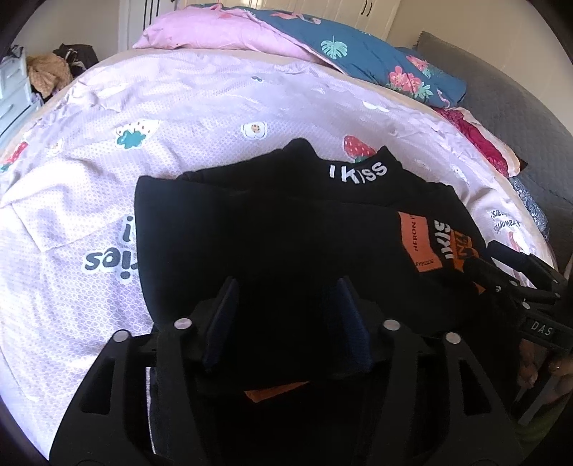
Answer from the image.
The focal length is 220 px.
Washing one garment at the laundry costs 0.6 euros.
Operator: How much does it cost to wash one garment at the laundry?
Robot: It costs 0.6 euros to wash one garment.
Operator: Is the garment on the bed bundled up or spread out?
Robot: Spread out
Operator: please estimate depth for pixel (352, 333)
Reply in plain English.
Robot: The distance between the lens and pixel (352, 333) is 86 mm.
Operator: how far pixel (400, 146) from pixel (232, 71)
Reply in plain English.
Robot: Measured point to point, pixel (400, 146) and pixel (232, 71) are 377 mm apart.
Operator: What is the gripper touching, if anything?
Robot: The gripper seems to be at the dark garment lying on the bed.
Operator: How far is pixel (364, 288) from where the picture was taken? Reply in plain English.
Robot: The range from the camera to pixel (364, 288) is 150 mm.
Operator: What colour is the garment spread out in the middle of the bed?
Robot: It is black with some orange patches.
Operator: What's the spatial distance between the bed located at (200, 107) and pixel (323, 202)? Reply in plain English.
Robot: The 3D distance between the bed located at (200, 107) and pixel (323, 202) comes to 227 mm.
